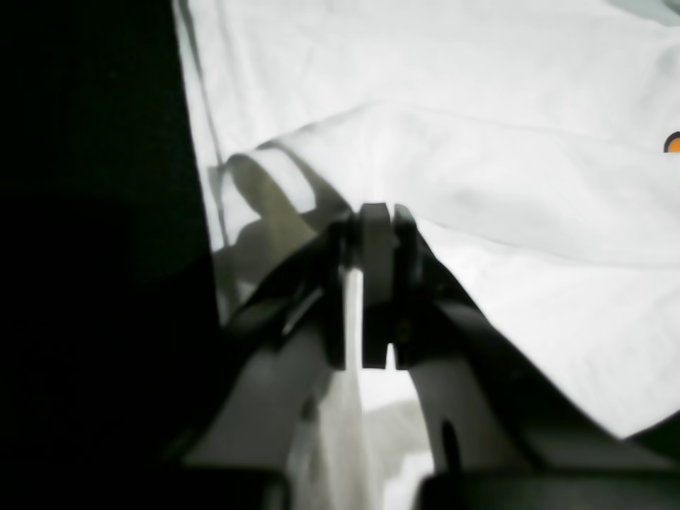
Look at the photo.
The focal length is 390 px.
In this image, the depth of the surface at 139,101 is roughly 14 cm.
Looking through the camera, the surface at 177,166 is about 13 cm away.
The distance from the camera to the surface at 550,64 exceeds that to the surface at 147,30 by 7 cm.
